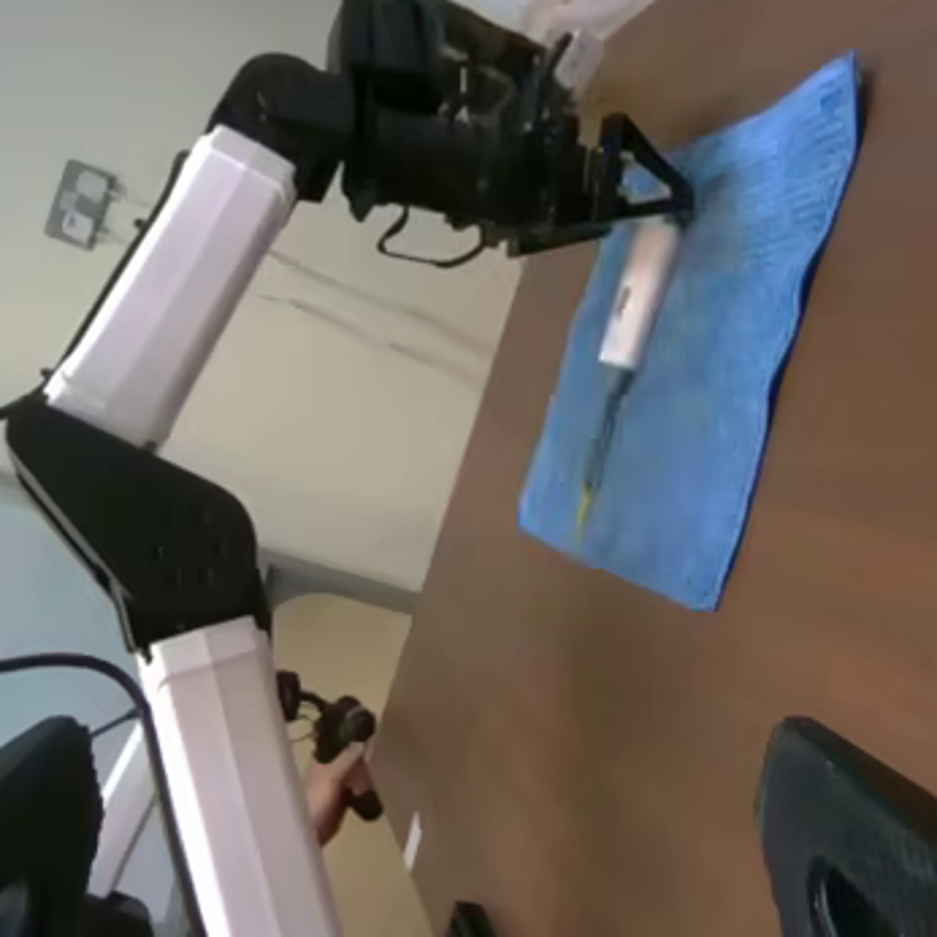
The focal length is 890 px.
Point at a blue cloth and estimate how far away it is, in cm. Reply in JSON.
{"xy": [770, 166], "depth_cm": 52.4}
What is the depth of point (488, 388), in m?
0.93
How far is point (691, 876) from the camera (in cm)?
41.5
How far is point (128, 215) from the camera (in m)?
1.61
